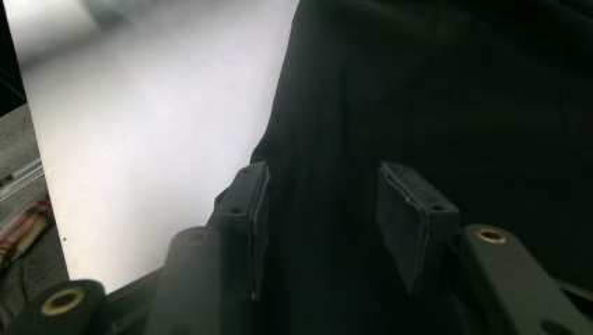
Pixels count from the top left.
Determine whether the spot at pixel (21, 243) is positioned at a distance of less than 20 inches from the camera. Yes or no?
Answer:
yes
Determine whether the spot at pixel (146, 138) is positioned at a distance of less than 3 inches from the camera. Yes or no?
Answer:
no
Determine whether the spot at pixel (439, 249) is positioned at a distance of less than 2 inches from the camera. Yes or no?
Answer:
no
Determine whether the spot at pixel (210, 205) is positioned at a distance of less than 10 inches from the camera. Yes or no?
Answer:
yes
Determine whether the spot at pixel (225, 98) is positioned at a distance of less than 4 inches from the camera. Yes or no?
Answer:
no
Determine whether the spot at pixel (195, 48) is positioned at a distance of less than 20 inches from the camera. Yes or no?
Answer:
yes
